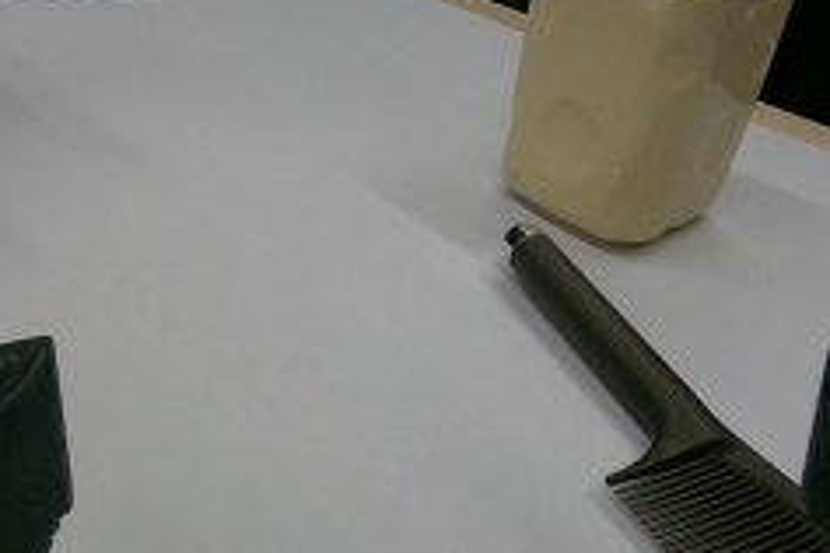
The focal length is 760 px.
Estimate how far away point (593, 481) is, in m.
0.225
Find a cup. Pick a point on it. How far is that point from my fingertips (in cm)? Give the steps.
Where the fingertips would meet: pixel (430, 361), depth ≈ 11.2 cm
Cup: pixel (656, 5), depth ≈ 26.5 cm
Forward = object depth - fingertip depth = 26.5 - 11.2 = 15.3 cm
Right of the fingertips ≈ 9.1 cm
Down from the fingertips ≈ -11.6 cm
Total distance = √(forward² + right² + down²) = √(15.3² + 9.1² + (-11.6)²) = 21.2 cm
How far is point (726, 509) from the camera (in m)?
0.208
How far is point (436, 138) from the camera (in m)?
0.410
